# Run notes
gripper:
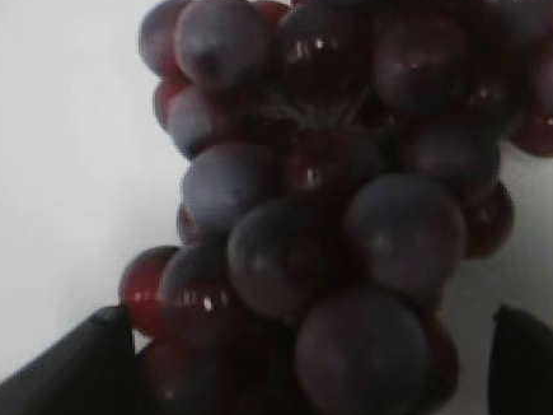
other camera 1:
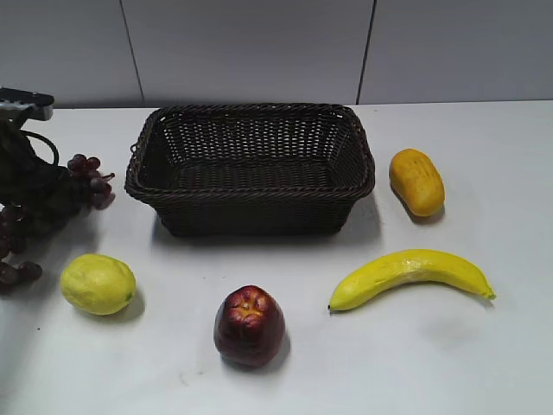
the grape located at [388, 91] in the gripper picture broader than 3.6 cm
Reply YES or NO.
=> NO
